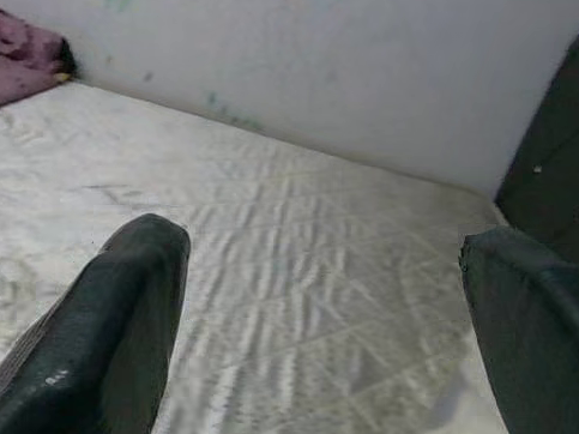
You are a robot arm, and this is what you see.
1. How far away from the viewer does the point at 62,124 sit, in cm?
About 112.6 centimeters.
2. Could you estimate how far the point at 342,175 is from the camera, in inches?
It's 50.1 inches away.
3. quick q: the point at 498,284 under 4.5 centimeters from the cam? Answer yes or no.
No.
